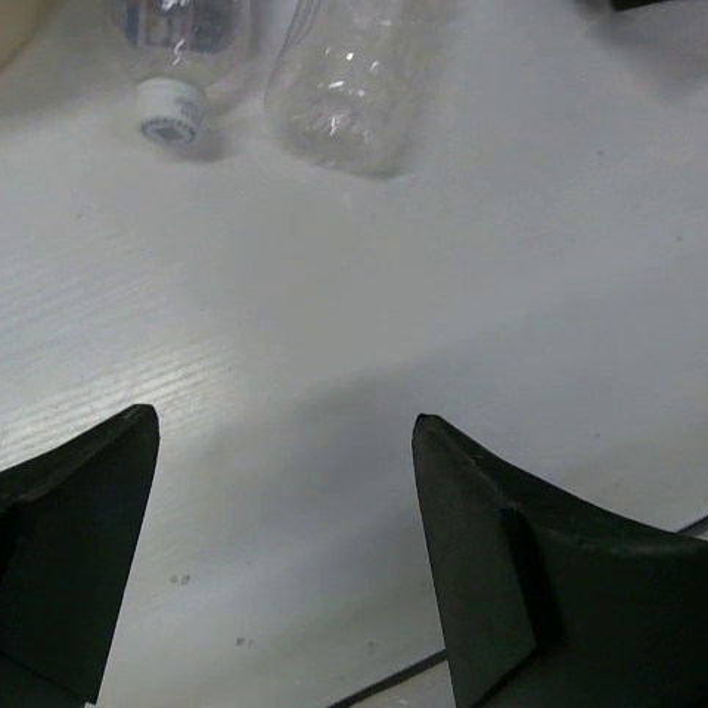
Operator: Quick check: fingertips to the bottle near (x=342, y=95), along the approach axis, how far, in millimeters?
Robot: Approx. 212 millimeters.
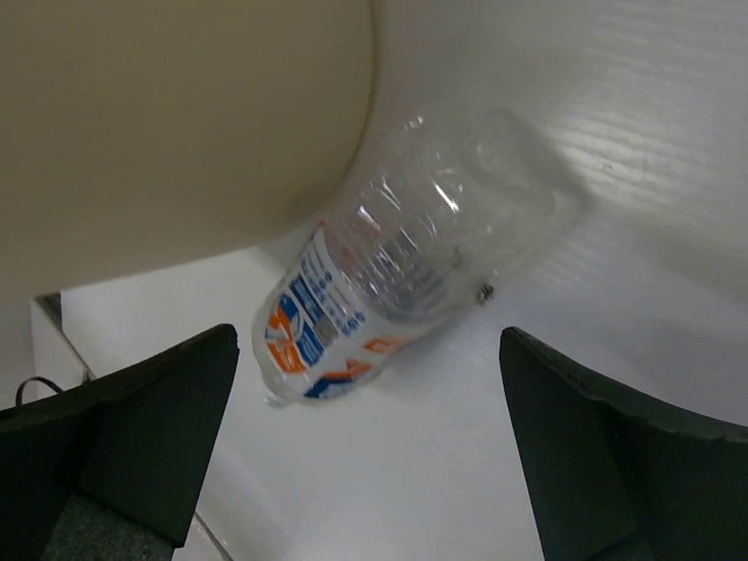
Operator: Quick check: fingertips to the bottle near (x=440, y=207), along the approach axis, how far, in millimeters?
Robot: Approx. 79 millimeters.
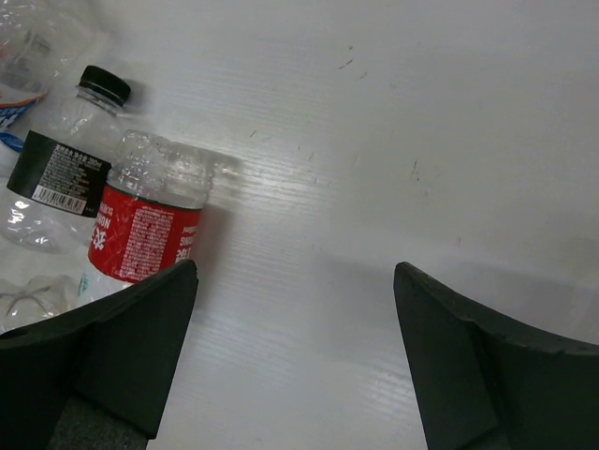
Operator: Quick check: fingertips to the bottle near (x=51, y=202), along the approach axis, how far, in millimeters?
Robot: Approx. 82 millimeters.
